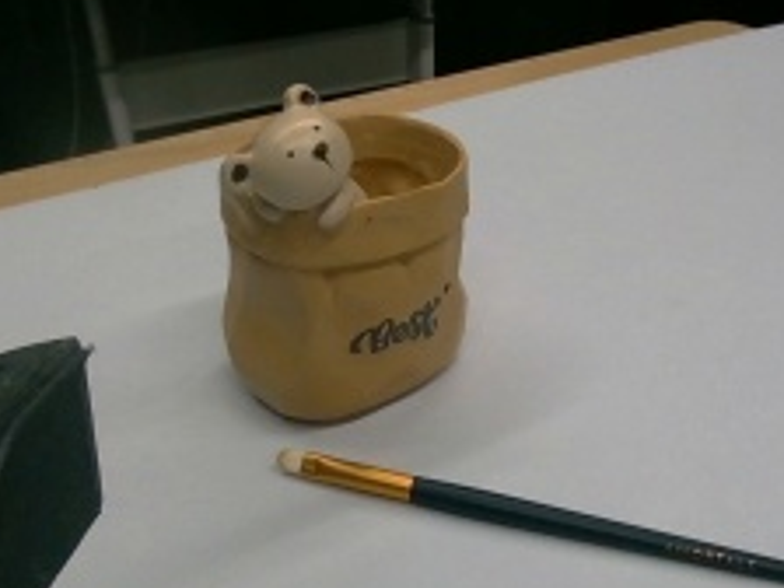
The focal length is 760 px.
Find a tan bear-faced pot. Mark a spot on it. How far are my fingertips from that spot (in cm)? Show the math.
Where the fingertips would meet: at (457, 380), depth ≈ 11.4 cm
Tan bear-faced pot: at (344, 309), depth ≈ 22.6 cm
Ahead = object depth - fingertip depth = 22.6 - 11.4 = 11.2 cm
Right of the fingertips ≈ -2.4 cm
Down from the fingertips ≈ -1.4 cm
Distance = √(ahead² + right² + down²) = √(11.2² + (-2.4)² + (-1.4)²) = 11.5 cm
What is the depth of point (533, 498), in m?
0.22
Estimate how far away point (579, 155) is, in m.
0.42
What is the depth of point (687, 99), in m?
0.49
